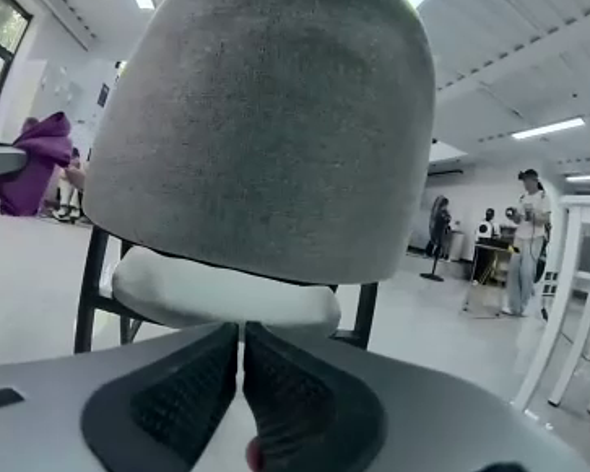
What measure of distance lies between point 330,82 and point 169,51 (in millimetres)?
129

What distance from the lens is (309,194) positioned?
7.13 inches

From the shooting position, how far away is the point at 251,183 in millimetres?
168

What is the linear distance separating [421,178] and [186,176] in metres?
0.236

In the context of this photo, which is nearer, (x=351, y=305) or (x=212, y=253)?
(x=212, y=253)

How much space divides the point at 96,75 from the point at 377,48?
532.4 centimetres

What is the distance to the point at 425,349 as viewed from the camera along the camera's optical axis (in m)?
1.442

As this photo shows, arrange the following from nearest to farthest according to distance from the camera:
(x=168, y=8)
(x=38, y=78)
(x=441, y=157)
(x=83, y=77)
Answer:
(x=168, y=8) < (x=38, y=78) < (x=83, y=77) < (x=441, y=157)

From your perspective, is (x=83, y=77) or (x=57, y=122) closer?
(x=57, y=122)

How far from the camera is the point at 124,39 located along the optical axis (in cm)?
262.1

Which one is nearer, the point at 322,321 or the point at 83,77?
the point at 322,321

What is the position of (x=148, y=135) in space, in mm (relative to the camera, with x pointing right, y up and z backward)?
(-114, 78, -161)

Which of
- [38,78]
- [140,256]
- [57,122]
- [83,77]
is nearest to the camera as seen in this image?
[57,122]

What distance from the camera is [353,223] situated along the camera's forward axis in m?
0.207

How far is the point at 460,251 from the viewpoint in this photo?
608.3 cm

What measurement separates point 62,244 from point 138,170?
2084mm

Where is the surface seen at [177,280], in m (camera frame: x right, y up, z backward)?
(-0.170, -0.070, -0.336)

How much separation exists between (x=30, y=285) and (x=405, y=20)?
5.219 feet

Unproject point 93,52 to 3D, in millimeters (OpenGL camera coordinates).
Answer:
(-3327, 3087, -2589)

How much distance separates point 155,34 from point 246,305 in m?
0.338

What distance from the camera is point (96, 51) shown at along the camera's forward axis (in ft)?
8.530

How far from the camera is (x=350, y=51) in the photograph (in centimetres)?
15.2

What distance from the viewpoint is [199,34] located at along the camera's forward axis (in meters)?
0.138
